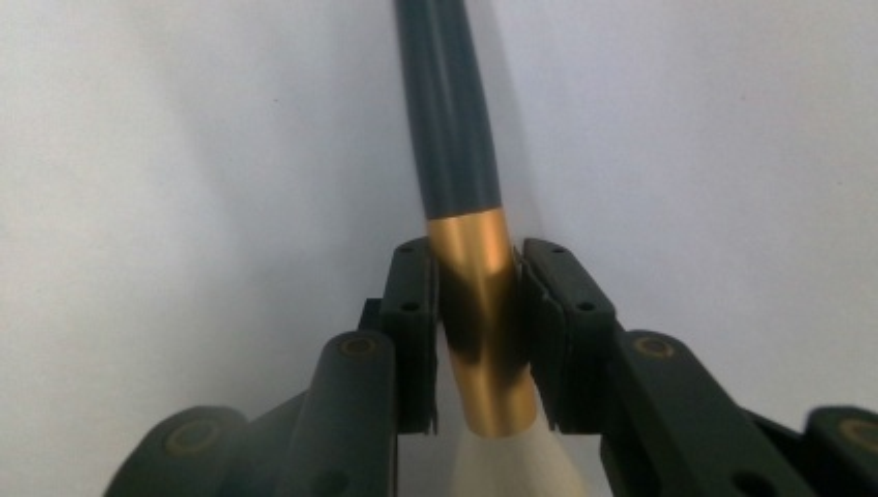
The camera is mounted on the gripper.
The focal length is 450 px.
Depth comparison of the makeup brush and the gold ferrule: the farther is the makeup brush.
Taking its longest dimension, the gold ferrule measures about 0.04 m.
